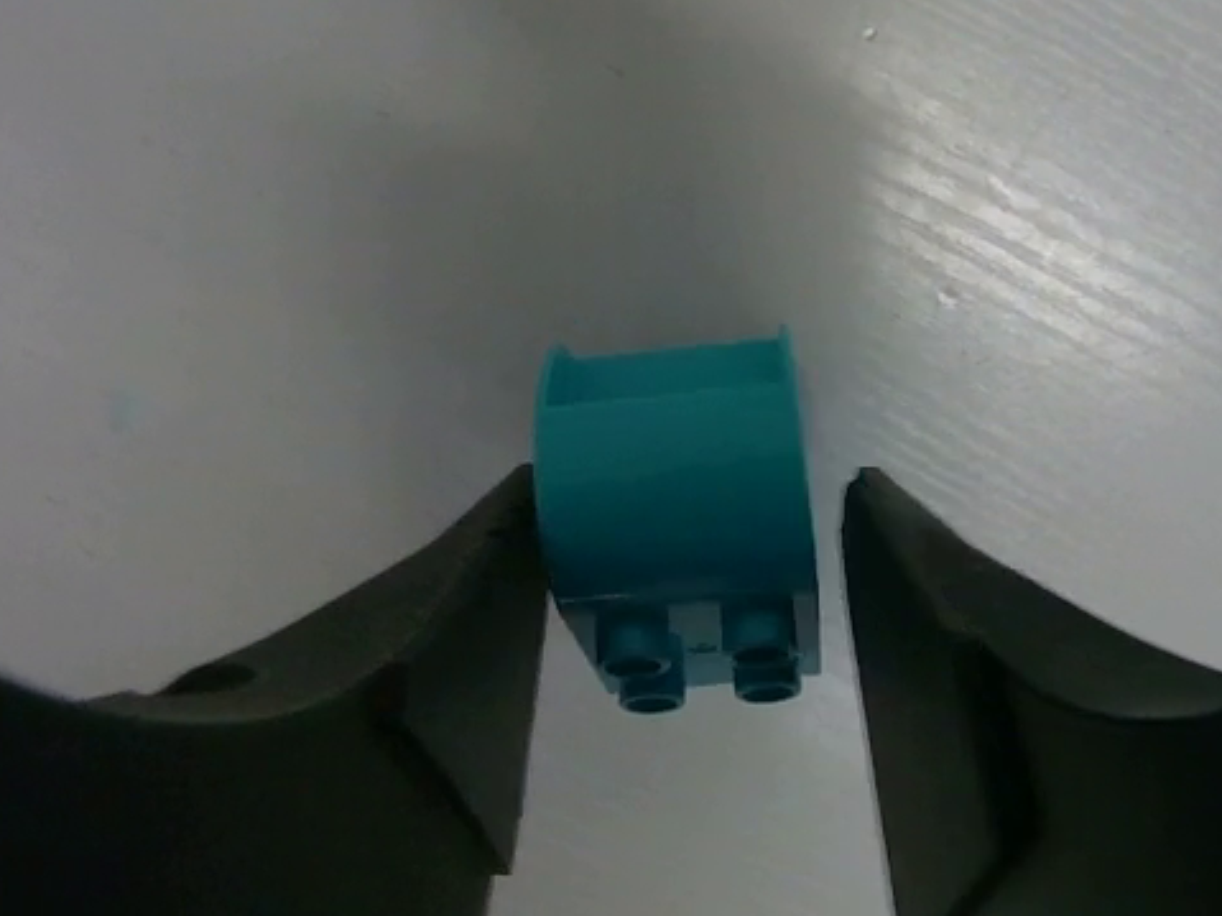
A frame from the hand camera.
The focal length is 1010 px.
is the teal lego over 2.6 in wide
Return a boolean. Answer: false
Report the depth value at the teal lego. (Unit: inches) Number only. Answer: 4.6
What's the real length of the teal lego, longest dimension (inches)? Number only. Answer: 1.8
